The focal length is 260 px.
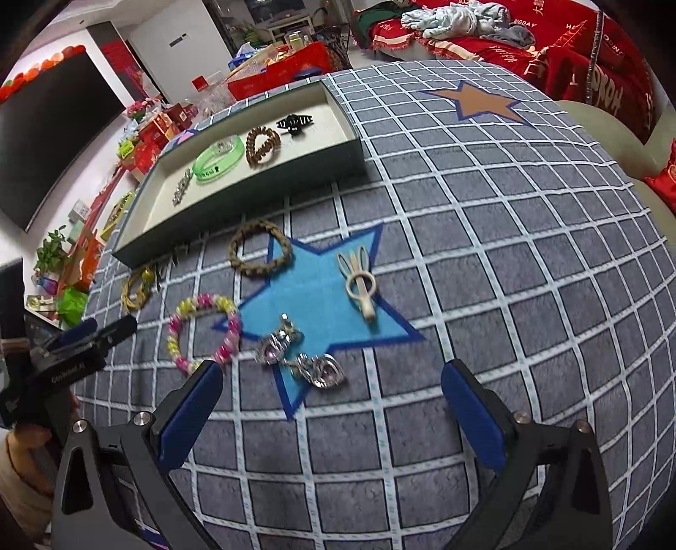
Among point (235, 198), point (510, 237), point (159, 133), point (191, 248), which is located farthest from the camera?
point (159, 133)

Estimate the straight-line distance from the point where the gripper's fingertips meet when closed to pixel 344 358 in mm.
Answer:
14

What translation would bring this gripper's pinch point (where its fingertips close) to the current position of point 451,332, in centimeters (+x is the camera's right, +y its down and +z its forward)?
(6.5, -1.3, 0.2)

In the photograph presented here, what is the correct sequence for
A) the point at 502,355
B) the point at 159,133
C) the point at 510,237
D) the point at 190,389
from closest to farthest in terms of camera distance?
the point at 190,389
the point at 502,355
the point at 510,237
the point at 159,133

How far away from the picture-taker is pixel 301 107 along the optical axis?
0.994 feet

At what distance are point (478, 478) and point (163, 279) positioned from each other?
0.290 metres

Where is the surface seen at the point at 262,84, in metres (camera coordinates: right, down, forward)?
(-0.206, -0.614, 0.581)

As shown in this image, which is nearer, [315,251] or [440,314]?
[440,314]

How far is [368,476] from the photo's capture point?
0.108m

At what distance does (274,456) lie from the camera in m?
0.124

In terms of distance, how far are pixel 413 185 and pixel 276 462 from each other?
21.4cm

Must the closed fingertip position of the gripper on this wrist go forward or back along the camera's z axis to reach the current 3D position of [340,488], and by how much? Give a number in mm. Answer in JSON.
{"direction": "back", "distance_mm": 22}

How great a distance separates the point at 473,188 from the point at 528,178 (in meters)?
0.062

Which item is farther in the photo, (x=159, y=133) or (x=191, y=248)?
(x=159, y=133)

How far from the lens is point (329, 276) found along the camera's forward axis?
0.168 meters

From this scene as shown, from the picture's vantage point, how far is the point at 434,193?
0.177 metres

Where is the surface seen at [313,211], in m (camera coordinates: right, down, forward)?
(-0.014, -0.061, 0.199)

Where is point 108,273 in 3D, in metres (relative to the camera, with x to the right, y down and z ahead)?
(-0.318, -0.023, 0.269)

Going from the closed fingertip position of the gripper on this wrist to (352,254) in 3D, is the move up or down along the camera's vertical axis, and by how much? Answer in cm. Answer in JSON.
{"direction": "up", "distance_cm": 6.0}

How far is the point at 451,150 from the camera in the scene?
19.6 cm

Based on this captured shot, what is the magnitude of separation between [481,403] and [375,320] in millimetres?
82

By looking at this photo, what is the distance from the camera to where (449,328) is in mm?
133

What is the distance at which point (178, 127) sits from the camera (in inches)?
80.06

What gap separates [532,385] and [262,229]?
0.725 ft

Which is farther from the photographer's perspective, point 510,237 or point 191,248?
point 191,248

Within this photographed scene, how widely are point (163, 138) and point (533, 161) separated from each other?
2761 millimetres

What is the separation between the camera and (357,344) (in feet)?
0.470
